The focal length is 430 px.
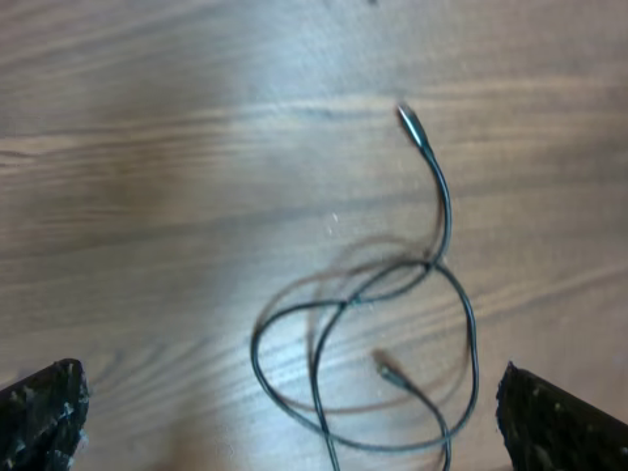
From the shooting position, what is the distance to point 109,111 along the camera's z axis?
266 mm

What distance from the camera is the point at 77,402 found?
90mm

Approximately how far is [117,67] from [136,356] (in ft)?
0.671

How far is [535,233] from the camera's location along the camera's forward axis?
34.8cm

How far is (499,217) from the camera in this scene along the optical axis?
338 millimetres

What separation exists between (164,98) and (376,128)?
0.144 m

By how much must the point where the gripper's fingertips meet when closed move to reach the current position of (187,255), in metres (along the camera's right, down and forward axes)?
(-0.086, -0.019, 0.207)

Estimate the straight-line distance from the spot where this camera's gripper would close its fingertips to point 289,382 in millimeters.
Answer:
266

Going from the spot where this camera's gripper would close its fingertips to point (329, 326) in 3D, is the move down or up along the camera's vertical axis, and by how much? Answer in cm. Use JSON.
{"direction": "down", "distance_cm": 3.8}

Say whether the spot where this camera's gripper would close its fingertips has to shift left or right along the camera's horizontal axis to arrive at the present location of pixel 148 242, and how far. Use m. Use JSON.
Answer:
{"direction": "left", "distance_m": 0.112}

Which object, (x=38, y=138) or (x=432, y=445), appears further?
(x=432, y=445)

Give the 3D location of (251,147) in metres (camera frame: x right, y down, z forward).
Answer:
(-0.042, -0.060, 0.288)

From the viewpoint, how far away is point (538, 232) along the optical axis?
348mm

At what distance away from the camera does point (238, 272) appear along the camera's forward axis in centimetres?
31.2

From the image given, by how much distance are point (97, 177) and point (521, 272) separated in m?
0.332

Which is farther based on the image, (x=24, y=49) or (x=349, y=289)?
(x=349, y=289)

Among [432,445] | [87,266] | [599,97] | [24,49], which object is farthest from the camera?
[432,445]

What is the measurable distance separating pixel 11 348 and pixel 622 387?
531 mm

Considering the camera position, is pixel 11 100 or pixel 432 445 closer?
pixel 11 100

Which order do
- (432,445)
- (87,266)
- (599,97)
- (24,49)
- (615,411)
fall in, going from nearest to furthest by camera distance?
1. (24,49)
2. (87,266)
3. (599,97)
4. (432,445)
5. (615,411)

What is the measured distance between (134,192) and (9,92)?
93 millimetres

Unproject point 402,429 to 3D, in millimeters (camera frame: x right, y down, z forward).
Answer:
(79, 173, 381)

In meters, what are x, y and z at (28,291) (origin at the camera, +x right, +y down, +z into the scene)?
(-0.200, 0.039, 0.288)

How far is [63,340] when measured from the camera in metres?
0.303

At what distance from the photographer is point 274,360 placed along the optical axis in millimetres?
338

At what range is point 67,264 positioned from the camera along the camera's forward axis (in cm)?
28.8

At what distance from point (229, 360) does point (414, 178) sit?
19.8cm
